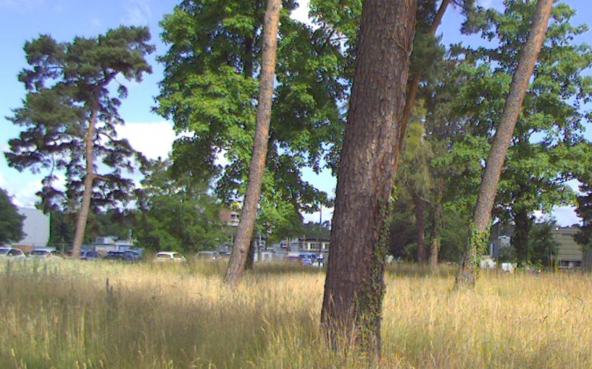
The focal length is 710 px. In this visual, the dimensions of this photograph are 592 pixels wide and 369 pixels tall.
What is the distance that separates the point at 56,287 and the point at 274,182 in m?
18.6

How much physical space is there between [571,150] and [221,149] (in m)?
14.3

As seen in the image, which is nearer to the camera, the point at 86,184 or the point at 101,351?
the point at 101,351

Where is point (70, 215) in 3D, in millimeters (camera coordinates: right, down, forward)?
(-13371, 1909, 44248)

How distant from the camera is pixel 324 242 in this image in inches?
264

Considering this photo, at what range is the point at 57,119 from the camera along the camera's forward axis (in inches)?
1496

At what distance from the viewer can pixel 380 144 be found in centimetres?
664

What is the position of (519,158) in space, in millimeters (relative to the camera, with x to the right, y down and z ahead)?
(8647, -964, 27146)

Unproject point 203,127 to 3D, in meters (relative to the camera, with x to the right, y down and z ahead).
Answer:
(-3.68, -2.16, 30.18)

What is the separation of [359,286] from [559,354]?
191cm

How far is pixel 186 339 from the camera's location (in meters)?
6.61

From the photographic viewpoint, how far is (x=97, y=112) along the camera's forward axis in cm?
4260

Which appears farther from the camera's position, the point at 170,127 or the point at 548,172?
the point at 170,127

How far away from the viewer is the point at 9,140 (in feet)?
132

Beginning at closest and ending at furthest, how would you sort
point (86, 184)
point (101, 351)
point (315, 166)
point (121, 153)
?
point (101, 351) < point (315, 166) < point (86, 184) < point (121, 153)

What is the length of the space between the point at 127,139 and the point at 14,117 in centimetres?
709

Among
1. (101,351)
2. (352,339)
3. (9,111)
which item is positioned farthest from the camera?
(9,111)

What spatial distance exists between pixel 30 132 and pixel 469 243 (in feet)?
94.6

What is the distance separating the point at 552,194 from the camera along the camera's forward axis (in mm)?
27900

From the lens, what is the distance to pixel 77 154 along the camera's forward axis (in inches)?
1686

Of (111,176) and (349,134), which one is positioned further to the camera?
(111,176)

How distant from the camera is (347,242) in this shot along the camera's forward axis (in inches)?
259

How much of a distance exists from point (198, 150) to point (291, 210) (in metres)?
4.92
